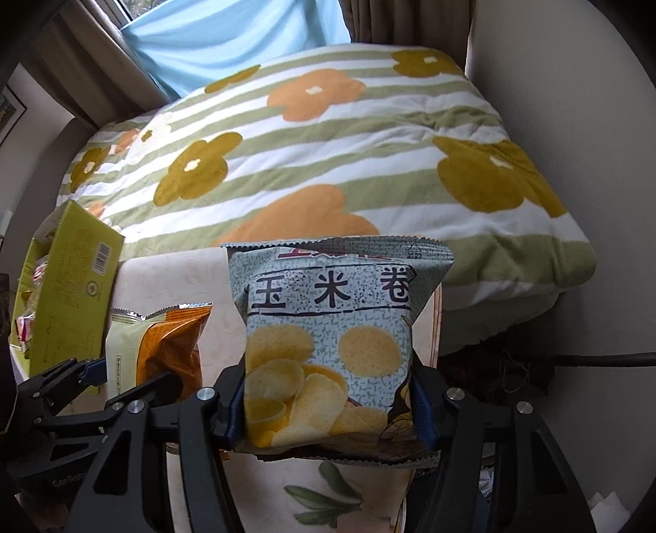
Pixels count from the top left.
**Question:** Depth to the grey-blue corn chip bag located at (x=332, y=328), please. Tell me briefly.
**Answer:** Its depth is about 8.2 cm.

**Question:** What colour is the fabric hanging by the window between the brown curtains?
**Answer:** The fabric hanging by the window is light blue.

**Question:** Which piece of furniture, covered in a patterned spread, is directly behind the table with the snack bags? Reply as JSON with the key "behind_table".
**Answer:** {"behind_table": "bed"}

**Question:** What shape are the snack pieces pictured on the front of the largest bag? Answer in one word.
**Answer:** Round

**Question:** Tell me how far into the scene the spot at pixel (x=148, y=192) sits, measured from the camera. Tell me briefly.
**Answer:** The depth is 59.1 cm.

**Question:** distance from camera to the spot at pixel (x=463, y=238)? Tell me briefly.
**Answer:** About 31.5 cm from the camera.

